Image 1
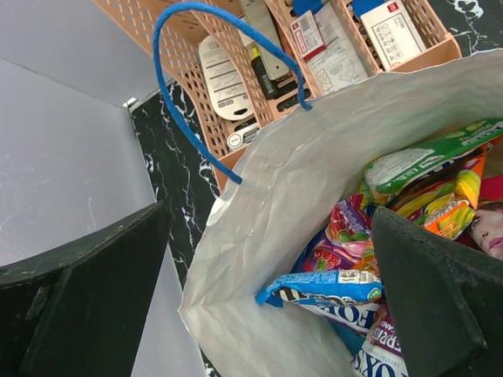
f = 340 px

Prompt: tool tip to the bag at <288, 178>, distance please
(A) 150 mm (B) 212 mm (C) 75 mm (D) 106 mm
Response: (A)

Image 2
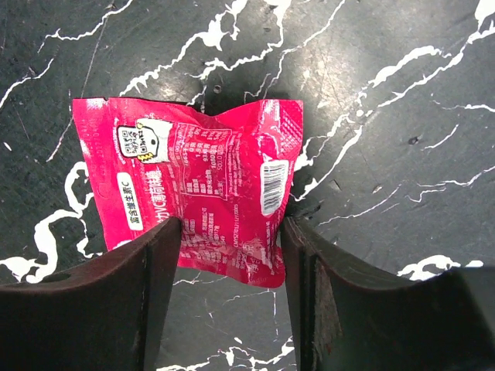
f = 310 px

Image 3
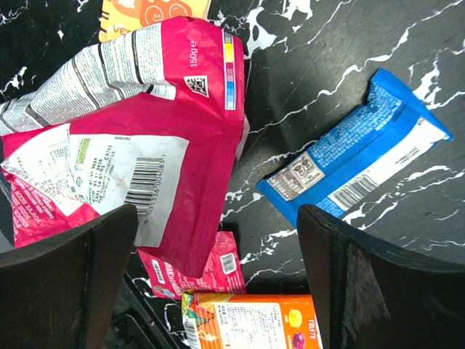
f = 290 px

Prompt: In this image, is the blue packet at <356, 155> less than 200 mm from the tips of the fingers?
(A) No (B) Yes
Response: (B)

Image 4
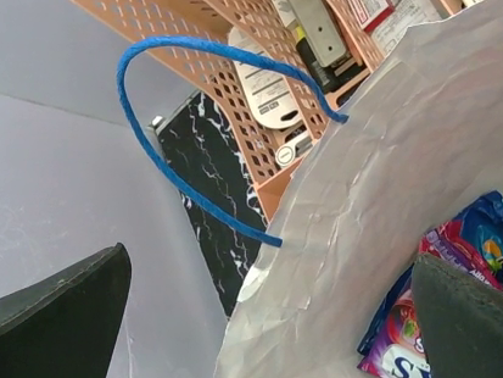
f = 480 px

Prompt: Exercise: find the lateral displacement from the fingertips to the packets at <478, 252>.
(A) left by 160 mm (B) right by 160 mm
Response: (B)

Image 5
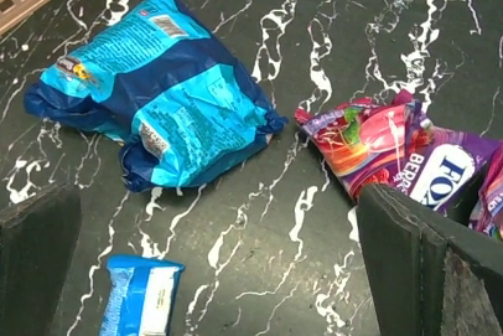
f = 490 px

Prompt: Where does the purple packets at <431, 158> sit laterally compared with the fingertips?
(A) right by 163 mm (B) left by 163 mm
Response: (A)

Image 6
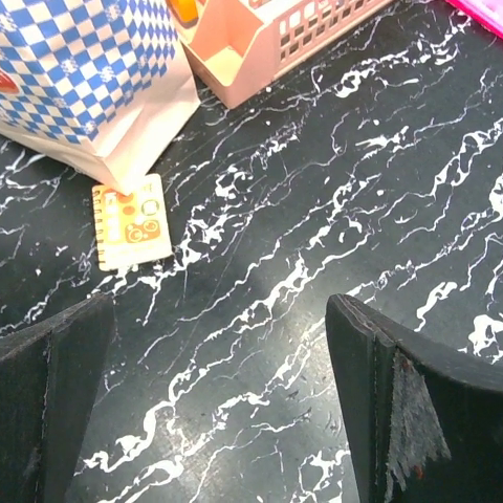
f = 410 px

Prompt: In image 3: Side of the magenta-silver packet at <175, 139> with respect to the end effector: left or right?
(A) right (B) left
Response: (B)

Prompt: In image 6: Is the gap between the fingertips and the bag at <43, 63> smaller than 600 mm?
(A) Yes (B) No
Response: (A)

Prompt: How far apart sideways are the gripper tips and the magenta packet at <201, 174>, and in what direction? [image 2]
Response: Left by 11 mm

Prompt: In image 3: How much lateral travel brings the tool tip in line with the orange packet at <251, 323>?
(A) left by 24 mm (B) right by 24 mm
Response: (B)

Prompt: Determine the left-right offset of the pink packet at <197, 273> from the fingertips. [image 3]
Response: Left by 9 mm

